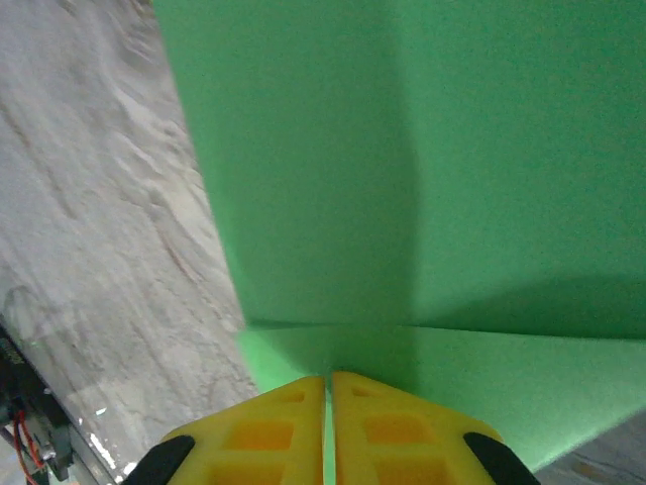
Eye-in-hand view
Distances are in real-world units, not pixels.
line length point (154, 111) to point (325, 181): 7.3 cm
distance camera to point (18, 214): 24.8 cm
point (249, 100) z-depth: 9.9 cm
